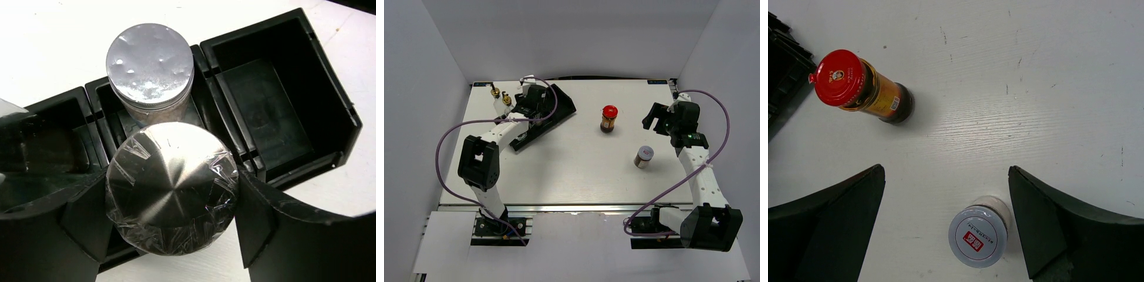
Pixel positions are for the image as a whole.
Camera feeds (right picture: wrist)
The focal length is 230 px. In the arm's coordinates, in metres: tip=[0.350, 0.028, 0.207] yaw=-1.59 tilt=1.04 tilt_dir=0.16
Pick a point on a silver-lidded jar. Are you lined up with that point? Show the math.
Silver-lidded jar: pixel (978, 238)
Where the gripper would land if it went straight down: (990, 172)
Gap right in the picture ≈ 0.000 m
Gap up in the picture ≈ -0.069 m
Picture right, in the arm's axes = (cos(yaw), sin(yaw)) = (cos(-1.59), sin(-1.59)) = (-0.019, -1.000)
Picture up, in the arm's axes = (-sin(yaw), cos(yaw)) = (1.000, -0.019)
Move = gap right · picture right + gap up · picture up = 0.000 · (-0.019, -1.000) + (-0.069) · (1.000, -0.019) = (-0.069, 0.001) m
New position = tip + move = (0.350, 0.028) + (-0.069, 0.001) = (0.281, 0.029) m
Distance to move = √((-0.069)² + 0.001²) = 0.069 m
Lined up (within 0.02 m)? 0.069 ≥ 0.02, so no
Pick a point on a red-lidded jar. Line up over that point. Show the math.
Red-lidded jar: pixel (842, 78)
Where the gripper would land if it went straight down: (990, 172)
Gap right in the picture ≈ -0.142 m
Gap up in the picture ≈ 0.102 m
Picture right, in the arm's axes = (cos(yaw), sin(yaw)) = (cos(-1.59), sin(-1.59)) = (-0.019, -1.000)
Picture up, in the arm's axes = (-sin(yaw), cos(yaw)) = (1.000, -0.019)
Move = gap right · picture right + gap up · picture up = -0.142 · (-0.019, -1.000) + 0.102 · (1.000, -0.019) = (0.105, 0.140) m
New position = tip + move = (0.350, 0.028) + (0.105, 0.140) = (0.455, 0.168) m
Distance to move = √(0.105² + 0.140²) = 0.175 m
Lined up to begin with (within 0.02 m)? 0.175 ≥ 0.02, so no
